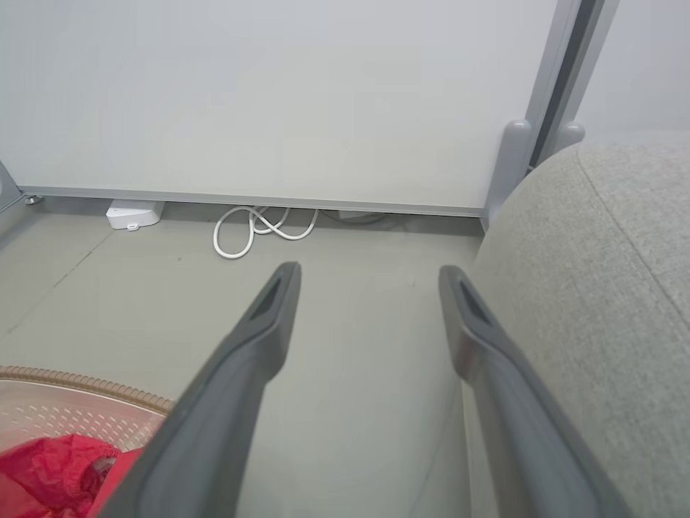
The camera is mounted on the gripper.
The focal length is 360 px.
Relative to the camera, the pale partition panel @ x=239, y=93 is deeper than the surface at x=65, y=422 by 18.7 cm.
The photo places the small white box @ x=131, y=214 at a depth of 74.0 cm.
The depth gap between the surface at x=65, y=429 and the farther surface at x=186, y=371 is 13.7 cm.
The seat @ x=670, y=288 appears at a camera distance of 13.5 cm.
The estimated depth of the surface at x=195, y=83 from the camera is 54.6 cm.
The distance between the lens and the surface at x=434, y=55 is 47.1 cm.
